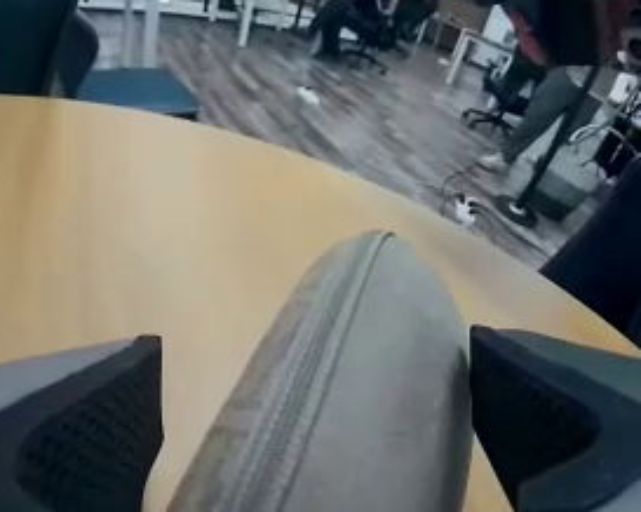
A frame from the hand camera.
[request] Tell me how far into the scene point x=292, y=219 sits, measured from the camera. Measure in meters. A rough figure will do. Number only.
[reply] 0.25
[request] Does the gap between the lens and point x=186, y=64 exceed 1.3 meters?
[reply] Yes
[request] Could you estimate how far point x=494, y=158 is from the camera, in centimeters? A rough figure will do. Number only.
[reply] 223
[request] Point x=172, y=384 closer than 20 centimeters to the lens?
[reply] Yes
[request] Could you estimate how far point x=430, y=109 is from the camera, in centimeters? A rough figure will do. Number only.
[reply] 276
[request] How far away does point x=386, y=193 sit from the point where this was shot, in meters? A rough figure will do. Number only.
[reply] 0.31
